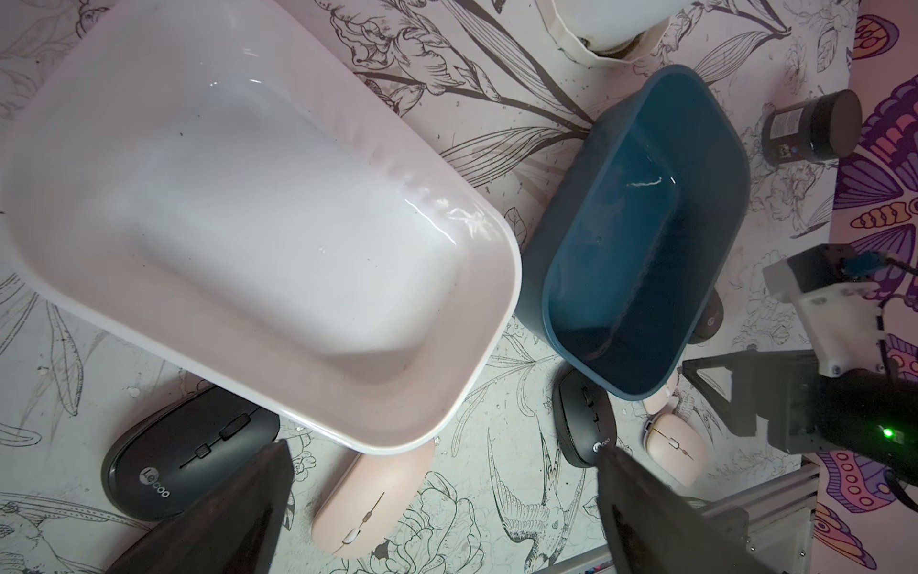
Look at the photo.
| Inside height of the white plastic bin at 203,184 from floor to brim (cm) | 6.2 |
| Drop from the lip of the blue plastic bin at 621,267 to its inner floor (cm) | 6.1 |
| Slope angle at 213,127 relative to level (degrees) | 3 |
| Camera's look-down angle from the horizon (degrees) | 66 |
